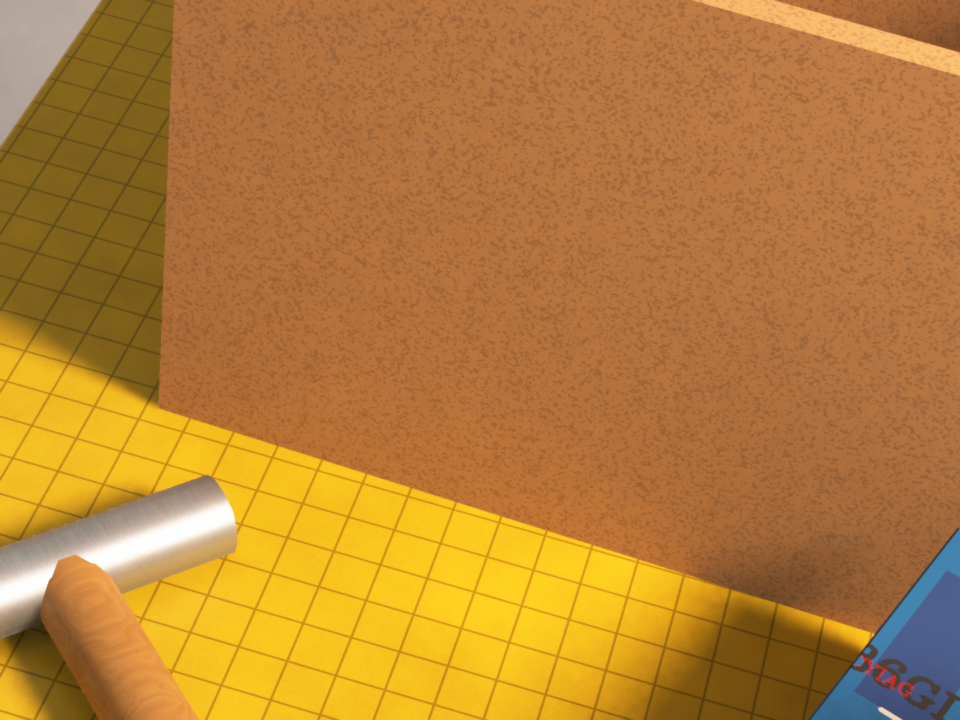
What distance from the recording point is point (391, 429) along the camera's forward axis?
758 mm

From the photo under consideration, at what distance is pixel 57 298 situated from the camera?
81.7 cm

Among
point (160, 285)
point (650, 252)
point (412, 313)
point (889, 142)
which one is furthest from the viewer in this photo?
point (160, 285)

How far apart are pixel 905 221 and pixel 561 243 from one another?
10.4cm

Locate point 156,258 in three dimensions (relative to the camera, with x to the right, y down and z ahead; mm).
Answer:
(-118, -37, 838)

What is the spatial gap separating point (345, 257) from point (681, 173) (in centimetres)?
11.8

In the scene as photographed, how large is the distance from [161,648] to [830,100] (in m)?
0.267

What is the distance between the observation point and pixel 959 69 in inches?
23.87

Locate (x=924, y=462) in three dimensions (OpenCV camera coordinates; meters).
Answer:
(0.135, 0.031, 0.697)

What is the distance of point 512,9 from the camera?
633mm

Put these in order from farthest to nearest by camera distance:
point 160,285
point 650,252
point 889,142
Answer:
point 160,285
point 650,252
point 889,142

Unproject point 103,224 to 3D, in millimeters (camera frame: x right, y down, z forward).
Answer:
(-139, -50, 847)

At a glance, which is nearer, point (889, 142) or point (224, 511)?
point (889, 142)

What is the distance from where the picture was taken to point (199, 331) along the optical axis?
754 millimetres

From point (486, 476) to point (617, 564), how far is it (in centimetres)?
5.2

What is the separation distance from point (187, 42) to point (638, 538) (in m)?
0.221

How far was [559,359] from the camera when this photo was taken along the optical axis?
71.4 centimetres

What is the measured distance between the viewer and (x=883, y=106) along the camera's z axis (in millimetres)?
618

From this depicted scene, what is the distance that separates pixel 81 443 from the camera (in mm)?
769

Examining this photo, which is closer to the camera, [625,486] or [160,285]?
[625,486]

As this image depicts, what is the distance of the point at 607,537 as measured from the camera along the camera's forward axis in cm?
76.1

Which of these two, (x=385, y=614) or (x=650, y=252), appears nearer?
(x=650, y=252)

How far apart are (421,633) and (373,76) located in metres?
0.182
